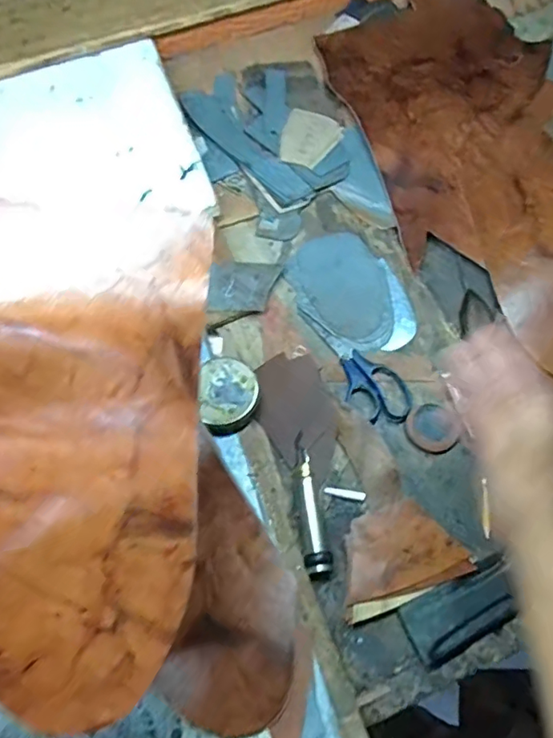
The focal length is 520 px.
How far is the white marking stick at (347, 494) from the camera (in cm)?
54.1
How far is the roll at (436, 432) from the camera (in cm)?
56.5
